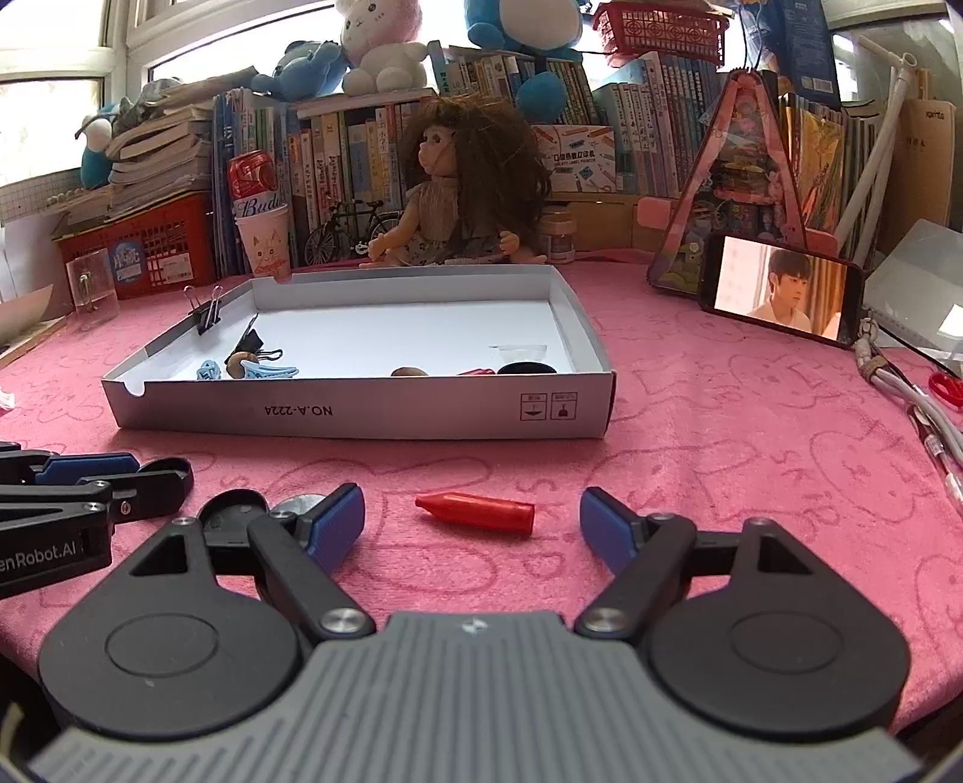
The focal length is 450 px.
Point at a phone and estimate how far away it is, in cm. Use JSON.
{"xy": [764, 283], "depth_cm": 34.5}
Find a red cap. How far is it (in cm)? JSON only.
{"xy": [452, 506], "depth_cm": 16.1}
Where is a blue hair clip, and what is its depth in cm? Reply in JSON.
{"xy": [212, 368], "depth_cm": 26.7}
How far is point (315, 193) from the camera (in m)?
0.594
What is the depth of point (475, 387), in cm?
19.9
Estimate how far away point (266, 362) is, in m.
0.299
